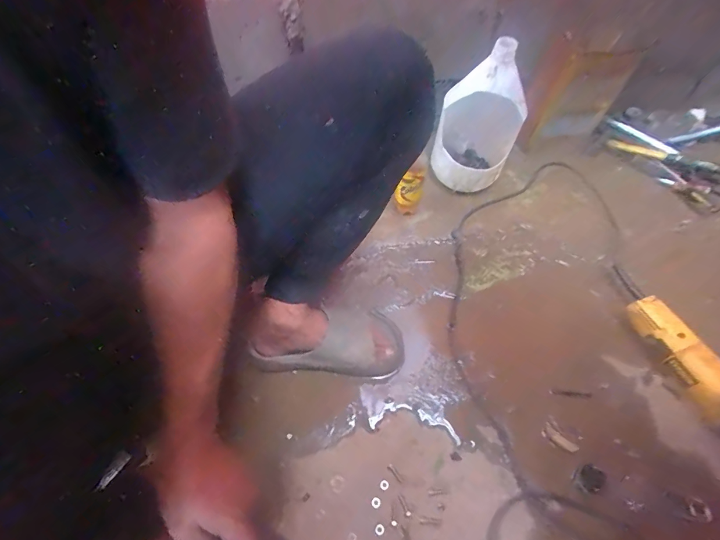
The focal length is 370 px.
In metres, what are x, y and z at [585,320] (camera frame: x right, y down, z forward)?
(0.405, 0.090, 0.659)

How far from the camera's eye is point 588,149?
87.6 cm

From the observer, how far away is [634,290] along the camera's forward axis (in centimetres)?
68.4

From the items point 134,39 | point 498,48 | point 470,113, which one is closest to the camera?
point 134,39

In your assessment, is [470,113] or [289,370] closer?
[289,370]

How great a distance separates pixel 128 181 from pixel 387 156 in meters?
0.522

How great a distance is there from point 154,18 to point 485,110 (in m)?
0.644

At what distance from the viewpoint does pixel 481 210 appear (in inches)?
32.15

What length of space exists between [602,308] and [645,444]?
220 millimetres

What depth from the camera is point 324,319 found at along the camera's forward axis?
59.6 centimetres

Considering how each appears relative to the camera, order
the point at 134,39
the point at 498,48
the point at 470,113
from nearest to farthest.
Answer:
the point at 134,39, the point at 498,48, the point at 470,113

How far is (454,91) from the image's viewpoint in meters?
0.790

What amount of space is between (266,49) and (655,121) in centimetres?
100.1

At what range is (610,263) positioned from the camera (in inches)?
28.61

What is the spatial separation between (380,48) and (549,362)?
622 millimetres

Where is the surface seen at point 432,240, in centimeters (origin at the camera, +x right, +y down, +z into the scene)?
(15.2, -6.3, 77.1)

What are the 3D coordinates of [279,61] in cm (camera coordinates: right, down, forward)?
(-15.4, -39.8, 70.3)

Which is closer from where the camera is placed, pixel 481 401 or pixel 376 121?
pixel 481 401

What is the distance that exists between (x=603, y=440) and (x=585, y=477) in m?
0.065

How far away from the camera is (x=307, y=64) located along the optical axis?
2.400 ft

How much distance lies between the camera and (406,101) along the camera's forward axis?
0.639 metres

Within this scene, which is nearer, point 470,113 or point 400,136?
point 400,136

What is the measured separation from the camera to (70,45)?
240 millimetres
